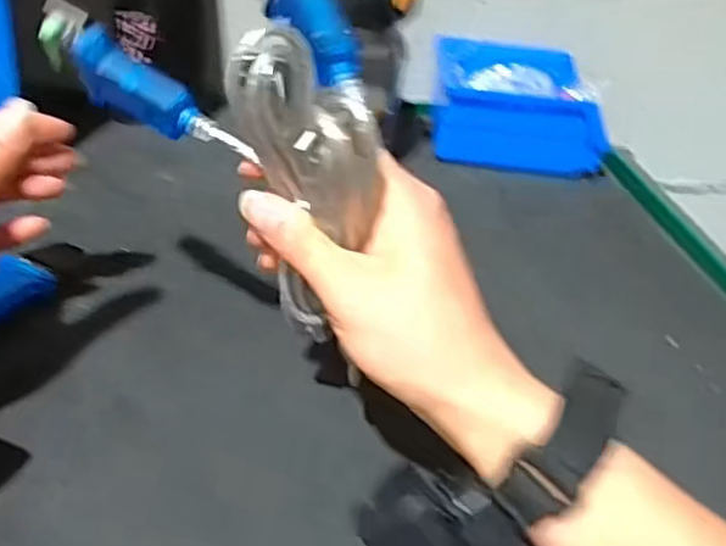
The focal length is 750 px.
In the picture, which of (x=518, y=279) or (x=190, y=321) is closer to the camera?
(x=190, y=321)

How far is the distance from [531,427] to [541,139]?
0.380 m

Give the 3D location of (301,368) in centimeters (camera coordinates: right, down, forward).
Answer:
(-3.5, 5.3, 41.2)

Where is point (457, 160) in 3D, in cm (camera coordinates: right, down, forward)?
(7.6, -9.3, 62.3)

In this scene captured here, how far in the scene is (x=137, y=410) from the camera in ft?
1.208

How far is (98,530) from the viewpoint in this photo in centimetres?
31.9

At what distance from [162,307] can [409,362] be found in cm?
20.0

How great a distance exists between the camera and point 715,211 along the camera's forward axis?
0.841 m

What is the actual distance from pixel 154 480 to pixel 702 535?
0.227 m

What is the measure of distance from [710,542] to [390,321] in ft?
0.443

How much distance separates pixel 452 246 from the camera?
293 mm

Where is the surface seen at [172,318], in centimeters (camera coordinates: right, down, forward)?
(-11.1, 2.7, 42.4)

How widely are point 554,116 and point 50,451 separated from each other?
449 millimetres

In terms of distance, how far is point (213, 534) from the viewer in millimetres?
333

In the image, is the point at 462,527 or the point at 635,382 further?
the point at 635,382

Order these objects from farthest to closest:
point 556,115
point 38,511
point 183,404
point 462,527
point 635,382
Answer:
1. point 556,115
2. point 635,382
3. point 183,404
4. point 38,511
5. point 462,527

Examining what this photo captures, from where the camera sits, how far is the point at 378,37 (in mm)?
564

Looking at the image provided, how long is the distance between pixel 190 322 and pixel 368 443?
0.410 ft

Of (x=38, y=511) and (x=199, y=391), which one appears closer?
(x=38, y=511)

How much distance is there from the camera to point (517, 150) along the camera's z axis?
61.9 centimetres

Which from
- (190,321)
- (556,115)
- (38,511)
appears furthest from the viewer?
(556,115)

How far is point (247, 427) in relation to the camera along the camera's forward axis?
37.9 cm

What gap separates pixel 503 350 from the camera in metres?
0.289
